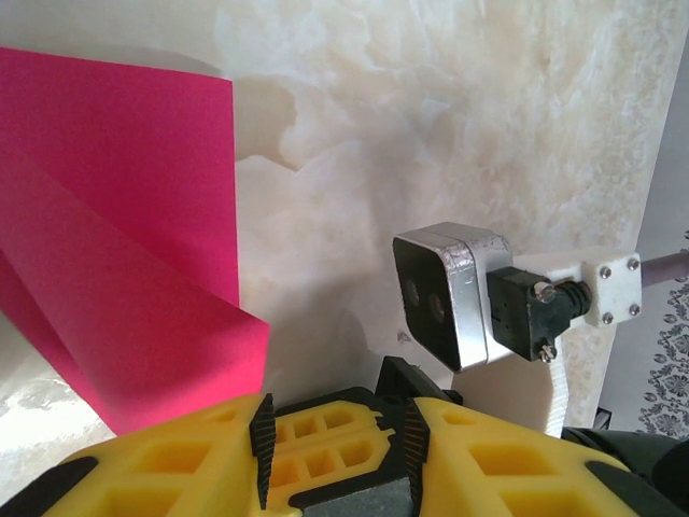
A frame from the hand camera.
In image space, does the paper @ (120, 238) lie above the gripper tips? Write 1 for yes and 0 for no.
1.
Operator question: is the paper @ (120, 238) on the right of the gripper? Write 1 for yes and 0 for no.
0
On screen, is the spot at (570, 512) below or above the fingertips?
In the image, the spot at (570, 512) is below the fingertips.
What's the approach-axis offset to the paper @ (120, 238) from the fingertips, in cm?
The paper @ (120, 238) is 2.2 cm ahead.
